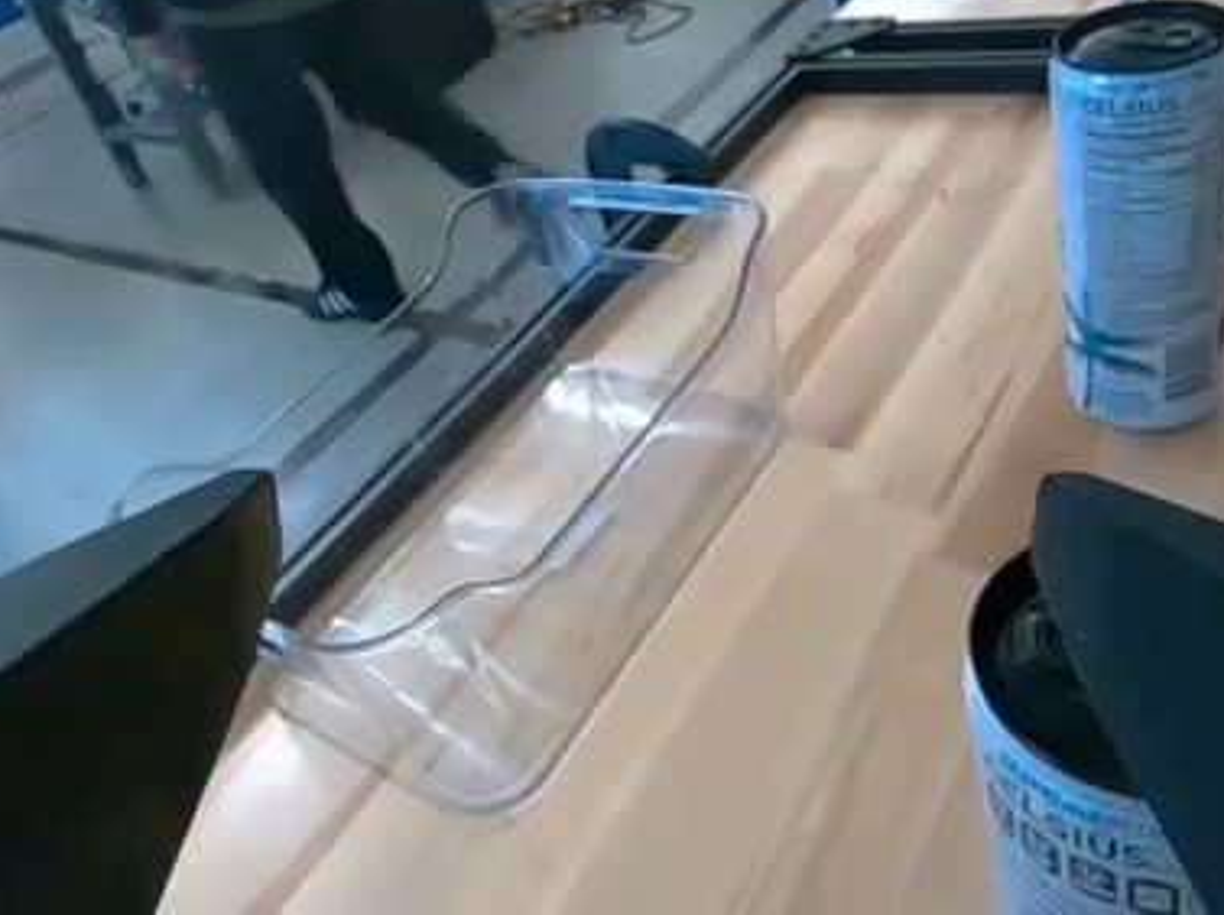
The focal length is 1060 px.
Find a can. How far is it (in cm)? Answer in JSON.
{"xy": [1147, 53], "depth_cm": 33.8}
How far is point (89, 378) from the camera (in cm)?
274.4
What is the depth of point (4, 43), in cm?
429.6
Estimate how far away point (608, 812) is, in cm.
34.8
